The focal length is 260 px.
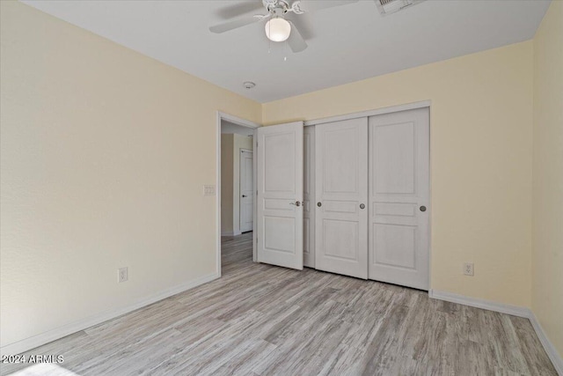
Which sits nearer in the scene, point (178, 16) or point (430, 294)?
point (178, 16)

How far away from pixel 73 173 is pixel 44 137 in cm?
31

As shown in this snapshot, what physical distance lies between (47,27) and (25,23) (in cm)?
13

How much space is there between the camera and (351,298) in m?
2.74

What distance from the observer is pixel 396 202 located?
3068mm

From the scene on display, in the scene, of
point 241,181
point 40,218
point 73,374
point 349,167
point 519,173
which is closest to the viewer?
point 73,374

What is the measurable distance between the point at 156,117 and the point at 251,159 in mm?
4146

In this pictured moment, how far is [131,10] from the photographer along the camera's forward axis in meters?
1.93

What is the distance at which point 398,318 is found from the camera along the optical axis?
2.30 meters

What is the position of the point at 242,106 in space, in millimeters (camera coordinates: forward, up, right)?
(3764, 1175, -568)

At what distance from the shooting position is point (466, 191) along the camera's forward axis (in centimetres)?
258

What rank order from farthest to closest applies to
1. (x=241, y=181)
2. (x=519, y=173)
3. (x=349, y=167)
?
(x=241, y=181), (x=349, y=167), (x=519, y=173)

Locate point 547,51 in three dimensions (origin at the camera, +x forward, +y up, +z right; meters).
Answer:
(1.95, 1.02, 2.00)

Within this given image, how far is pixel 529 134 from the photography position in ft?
7.58

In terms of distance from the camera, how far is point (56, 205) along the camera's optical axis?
2.02m

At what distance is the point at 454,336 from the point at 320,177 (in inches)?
86.9

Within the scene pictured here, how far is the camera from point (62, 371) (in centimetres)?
163

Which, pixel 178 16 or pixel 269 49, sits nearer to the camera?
pixel 178 16

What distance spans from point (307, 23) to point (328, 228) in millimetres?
2439

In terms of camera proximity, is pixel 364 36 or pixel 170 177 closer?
pixel 364 36

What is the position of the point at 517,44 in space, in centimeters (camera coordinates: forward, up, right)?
(235, 130, 214)

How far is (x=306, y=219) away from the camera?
150 inches

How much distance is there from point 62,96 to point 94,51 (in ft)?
1.65
